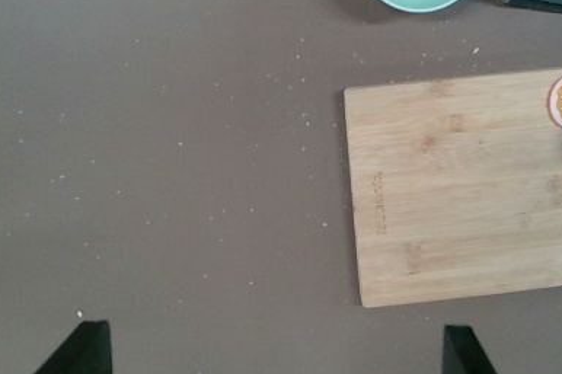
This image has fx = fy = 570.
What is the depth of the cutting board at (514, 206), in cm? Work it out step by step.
Real size ≈ 23.7 cm
Endpoints: (503, 75), (522, 289)
Size in pixels = √((522 - 503)² + (289 - 75)²) = 215 px
Distance = focal length · real size / size in pixels = 570 · 23.7 / 215 = 62.8 cm
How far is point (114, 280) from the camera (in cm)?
60.5
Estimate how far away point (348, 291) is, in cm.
62.0
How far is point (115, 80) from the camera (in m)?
0.562
